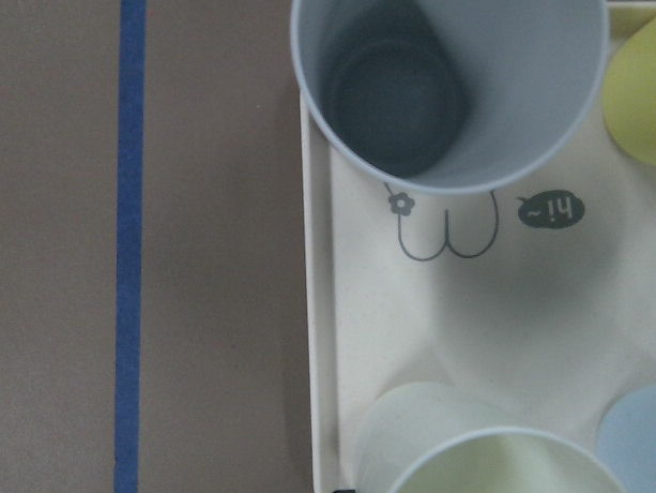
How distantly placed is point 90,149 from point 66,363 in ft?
0.289

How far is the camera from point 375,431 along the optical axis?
19.5cm

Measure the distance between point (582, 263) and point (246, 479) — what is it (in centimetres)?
17.0

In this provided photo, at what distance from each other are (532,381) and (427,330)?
5.1cm

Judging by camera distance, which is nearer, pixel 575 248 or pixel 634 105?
pixel 634 105

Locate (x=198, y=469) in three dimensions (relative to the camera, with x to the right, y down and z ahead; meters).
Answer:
(-0.055, 0.095, 0.209)

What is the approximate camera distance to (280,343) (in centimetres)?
20.8

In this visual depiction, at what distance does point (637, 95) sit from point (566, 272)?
7.3cm

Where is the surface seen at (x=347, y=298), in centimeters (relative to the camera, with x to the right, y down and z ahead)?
(0.8, 2.2, 20.7)

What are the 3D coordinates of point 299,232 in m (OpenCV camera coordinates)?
(-0.012, -0.006, 0.206)

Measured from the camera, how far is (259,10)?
0.199 meters

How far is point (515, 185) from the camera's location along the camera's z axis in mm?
208

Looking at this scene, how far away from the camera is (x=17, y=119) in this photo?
0.197 m

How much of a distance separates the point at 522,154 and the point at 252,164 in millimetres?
109

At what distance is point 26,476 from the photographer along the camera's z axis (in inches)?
8.09

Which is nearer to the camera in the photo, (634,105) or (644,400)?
(634,105)

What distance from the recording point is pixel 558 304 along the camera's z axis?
0.695 ft

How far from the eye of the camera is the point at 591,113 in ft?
0.678

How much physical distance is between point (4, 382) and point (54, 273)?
50 mm

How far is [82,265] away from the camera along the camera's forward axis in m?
0.202

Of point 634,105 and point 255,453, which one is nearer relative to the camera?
point 634,105
